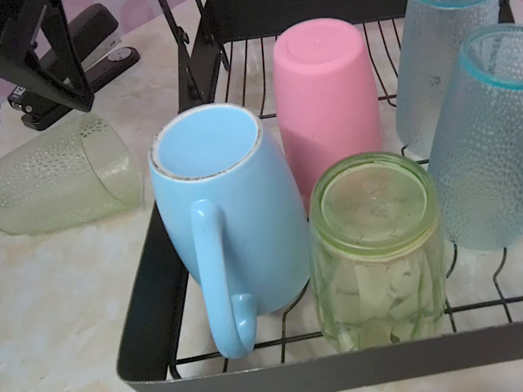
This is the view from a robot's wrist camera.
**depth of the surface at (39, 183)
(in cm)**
35.9 centimeters

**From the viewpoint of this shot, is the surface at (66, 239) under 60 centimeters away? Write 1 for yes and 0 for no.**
1

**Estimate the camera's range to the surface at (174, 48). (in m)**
0.576 meters

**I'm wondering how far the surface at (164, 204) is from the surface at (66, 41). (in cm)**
14.6 centimeters

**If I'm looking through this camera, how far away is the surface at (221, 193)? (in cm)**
20.1 centimeters

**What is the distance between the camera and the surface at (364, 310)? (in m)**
0.187 meters

